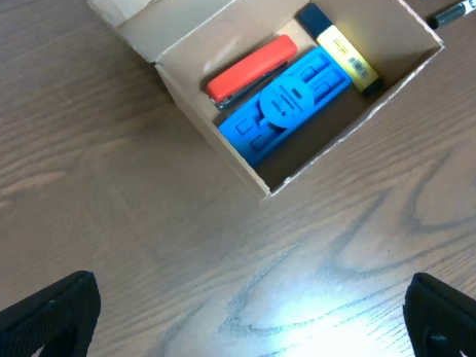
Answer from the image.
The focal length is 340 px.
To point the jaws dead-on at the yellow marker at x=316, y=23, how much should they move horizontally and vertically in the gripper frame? Right by 2.8 inches / up by 2.3 inches
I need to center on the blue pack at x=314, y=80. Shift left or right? Right
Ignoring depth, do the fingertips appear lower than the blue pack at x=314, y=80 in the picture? Yes
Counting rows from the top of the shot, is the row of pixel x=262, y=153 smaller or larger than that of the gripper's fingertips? Smaller
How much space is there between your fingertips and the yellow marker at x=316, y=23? 13.2 inches
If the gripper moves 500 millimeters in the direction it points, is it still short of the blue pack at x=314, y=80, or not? No
